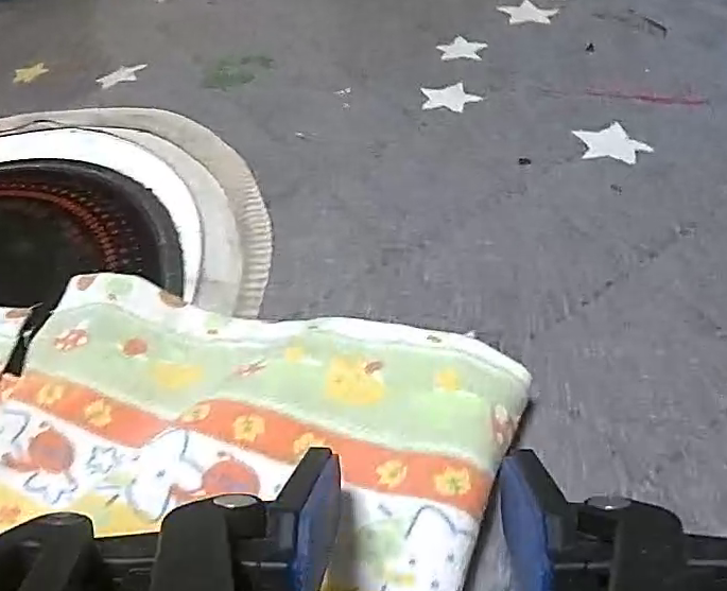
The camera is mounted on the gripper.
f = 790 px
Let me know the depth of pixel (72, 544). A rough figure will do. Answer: Looks like 8 centimeters.
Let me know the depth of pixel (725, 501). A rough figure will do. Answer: Looks like 17 centimeters.
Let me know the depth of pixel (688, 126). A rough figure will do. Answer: Looks like 28 centimeters.
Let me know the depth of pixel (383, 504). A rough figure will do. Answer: Looks like 17 centimeters.
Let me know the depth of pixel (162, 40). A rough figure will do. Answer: Looks like 41 centimeters.
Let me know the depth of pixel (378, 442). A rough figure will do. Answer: Looks like 18 centimeters.
